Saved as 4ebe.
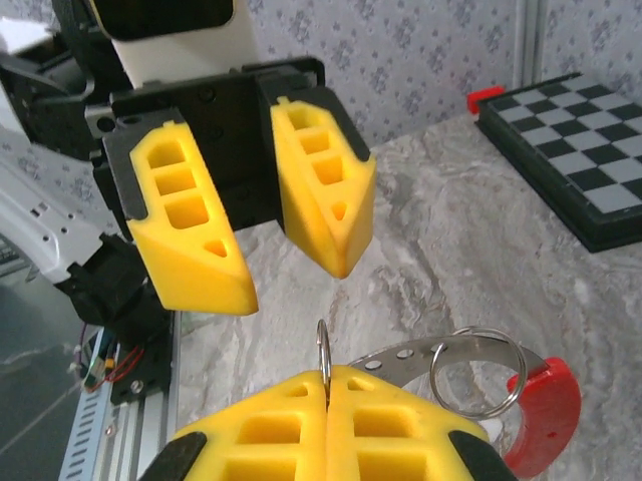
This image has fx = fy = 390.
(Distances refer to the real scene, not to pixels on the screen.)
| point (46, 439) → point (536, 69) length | 0.980 meters |
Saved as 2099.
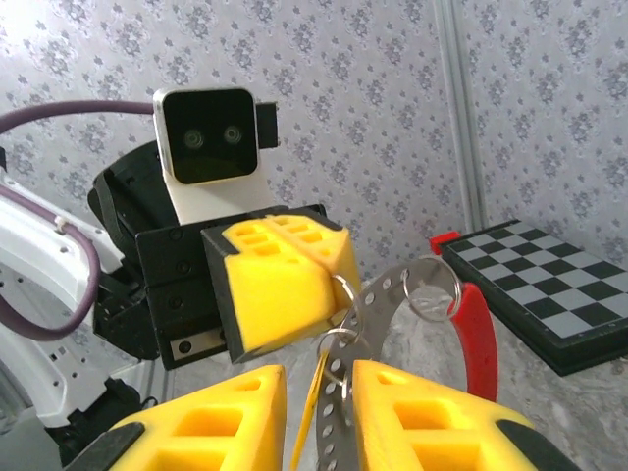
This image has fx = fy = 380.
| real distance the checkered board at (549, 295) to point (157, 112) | 0.567 meters |
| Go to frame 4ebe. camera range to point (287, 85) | 0.144 meters |
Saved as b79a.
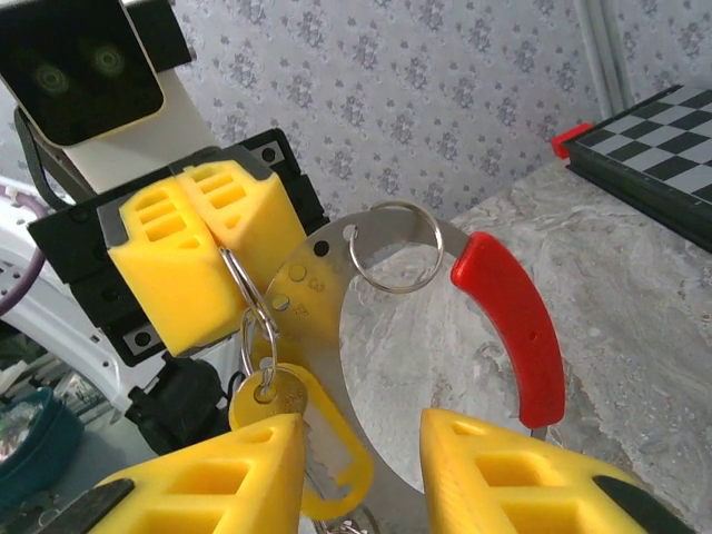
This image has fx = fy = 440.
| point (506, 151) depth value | 0.761 meters |
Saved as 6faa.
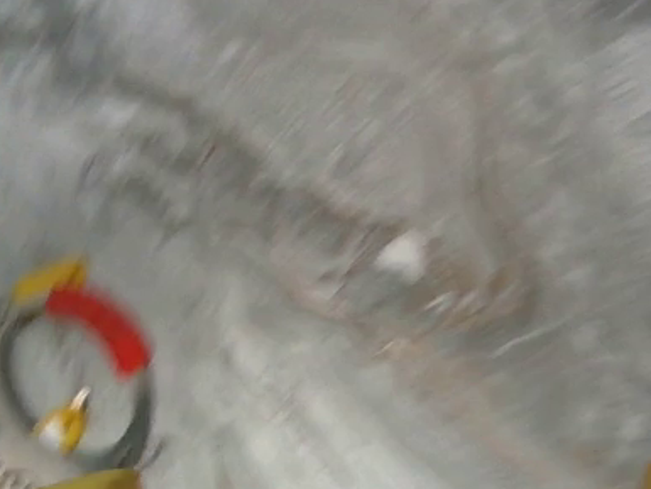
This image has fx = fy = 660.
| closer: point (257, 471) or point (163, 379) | Point (257, 471) |
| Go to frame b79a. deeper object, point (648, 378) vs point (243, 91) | Point (243, 91) |
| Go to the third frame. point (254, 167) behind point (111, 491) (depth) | 0.073 meters |
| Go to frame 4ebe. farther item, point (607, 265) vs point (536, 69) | Point (536, 69) |
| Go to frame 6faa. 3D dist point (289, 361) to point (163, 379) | 0.066 meters |
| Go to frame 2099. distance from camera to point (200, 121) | 0.171 meters |
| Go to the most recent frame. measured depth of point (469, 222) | 0.249 meters |
